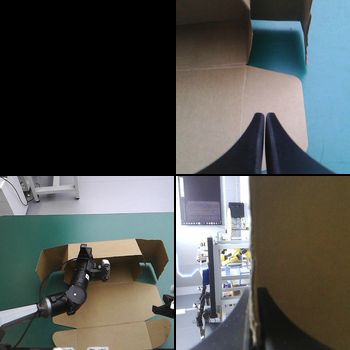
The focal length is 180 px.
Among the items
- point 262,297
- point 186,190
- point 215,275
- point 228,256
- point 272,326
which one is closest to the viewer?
point 272,326

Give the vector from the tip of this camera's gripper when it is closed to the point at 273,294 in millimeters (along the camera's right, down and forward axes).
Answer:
(14, 5, 54)

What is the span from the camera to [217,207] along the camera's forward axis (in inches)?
179.85

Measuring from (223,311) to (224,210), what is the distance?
342.9cm

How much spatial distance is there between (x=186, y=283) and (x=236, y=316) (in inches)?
205.38

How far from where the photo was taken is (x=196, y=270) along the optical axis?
4829 mm

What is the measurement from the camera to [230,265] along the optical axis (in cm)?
356.3

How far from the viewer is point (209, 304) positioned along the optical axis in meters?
1.73

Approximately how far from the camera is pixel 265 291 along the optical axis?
0.11 meters

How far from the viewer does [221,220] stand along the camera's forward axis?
4.67 meters

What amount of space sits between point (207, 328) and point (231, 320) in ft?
5.85

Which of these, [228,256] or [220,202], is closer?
[228,256]

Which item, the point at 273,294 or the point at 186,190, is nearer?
the point at 273,294

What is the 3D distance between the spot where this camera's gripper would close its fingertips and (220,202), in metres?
4.83

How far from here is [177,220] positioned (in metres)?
4.39

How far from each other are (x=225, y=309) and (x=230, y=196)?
3.55 m

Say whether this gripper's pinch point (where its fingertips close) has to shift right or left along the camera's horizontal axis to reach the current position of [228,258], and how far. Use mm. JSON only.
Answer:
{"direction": "left", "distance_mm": 650}

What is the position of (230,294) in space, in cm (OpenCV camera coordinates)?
(-41.0, 39.5, 229.3)

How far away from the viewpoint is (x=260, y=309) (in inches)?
3.62

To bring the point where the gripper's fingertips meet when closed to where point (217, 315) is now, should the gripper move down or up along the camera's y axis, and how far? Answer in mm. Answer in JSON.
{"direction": "down", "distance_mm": 488}

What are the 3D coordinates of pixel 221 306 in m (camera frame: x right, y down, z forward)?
(-0.406, 0.420, 1.747)

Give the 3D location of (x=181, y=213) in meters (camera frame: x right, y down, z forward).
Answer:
(-2.041, -1.234, 4.381)

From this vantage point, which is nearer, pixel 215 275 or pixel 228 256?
pixel 215 275

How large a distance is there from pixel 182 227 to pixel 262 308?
4.93 m

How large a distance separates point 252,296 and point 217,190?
487.8 centimetres

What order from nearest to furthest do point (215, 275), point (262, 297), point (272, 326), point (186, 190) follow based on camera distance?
point (272, 326) → point (262, 297) → point (215, 275) → point (186, 190)

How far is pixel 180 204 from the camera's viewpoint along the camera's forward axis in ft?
14.16
